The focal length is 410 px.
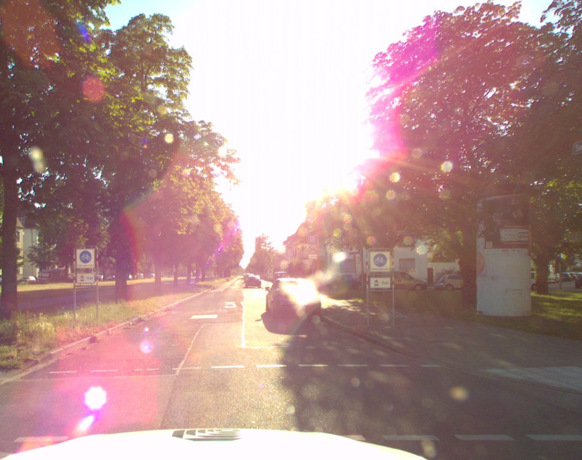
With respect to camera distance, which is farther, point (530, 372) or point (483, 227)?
point (483, 227)

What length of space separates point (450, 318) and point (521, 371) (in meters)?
7.69

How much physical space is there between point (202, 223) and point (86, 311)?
25.1 meters

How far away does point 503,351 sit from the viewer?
922cm

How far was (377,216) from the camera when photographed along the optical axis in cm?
2034

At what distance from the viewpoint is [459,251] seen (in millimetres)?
20182

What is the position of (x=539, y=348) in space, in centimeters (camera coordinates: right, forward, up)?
(485, 951, -241)

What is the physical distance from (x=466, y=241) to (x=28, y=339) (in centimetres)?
1811

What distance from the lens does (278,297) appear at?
14.8 meters

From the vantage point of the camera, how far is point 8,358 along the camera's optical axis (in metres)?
6.74

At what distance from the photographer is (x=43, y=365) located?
675 centimetres

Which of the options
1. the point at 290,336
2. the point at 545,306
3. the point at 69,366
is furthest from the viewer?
the point at 545,306

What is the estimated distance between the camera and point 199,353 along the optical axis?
8.27 m

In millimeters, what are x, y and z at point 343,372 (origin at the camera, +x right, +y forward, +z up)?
(781, 6857, -2272)

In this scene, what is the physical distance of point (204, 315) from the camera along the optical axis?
1708 centimetres

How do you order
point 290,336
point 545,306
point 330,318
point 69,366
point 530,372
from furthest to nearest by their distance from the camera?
point 545,306
point 330,318
point 290,336
point 530,372
point 69,366

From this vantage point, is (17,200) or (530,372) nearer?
(530,372)

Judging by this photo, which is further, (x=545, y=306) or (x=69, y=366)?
(x=545, y=306)

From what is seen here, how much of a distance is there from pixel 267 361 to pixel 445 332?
6.09 meters

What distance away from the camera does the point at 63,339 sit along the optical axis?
330 inches

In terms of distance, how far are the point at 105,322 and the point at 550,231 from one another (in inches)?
985

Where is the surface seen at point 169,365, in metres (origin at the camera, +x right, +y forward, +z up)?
(-2.21, 7.06, -2.42)

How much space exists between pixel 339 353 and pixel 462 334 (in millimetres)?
4135
